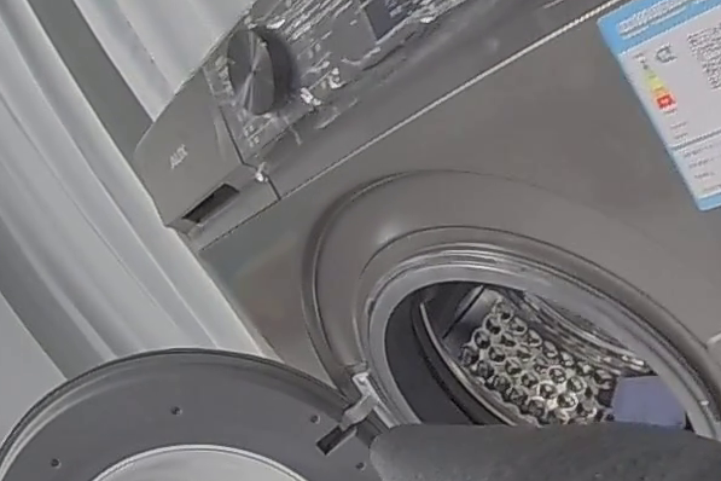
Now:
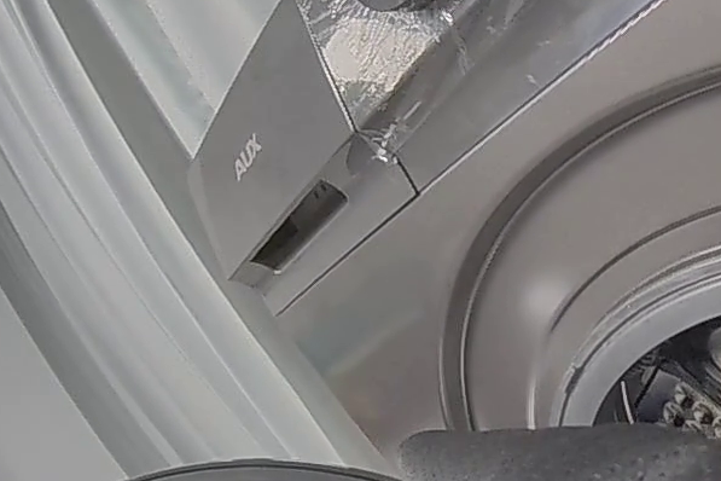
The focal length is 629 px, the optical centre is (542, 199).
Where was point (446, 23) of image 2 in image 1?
[287, 122]
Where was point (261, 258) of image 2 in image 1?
[188, 216]
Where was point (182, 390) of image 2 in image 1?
[112, 283]
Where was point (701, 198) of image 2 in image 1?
[424, 223]
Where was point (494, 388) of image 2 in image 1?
[334, 305]
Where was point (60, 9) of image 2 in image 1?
out of view
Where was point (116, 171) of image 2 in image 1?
[51, 86]
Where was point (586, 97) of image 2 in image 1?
[361, 169]
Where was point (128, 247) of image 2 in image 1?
[62, 154]
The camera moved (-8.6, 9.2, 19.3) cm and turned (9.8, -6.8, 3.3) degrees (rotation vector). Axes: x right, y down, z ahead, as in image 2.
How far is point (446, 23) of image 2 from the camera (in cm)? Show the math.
In image 1: (287, 122)
Lens distortion: too large to triangulate
Depth ≈ 22.9 cm
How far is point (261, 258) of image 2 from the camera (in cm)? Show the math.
In image 1: (188, 216)
Lens distortion: too large to triangulate
Depth ≈ 38.7 cm
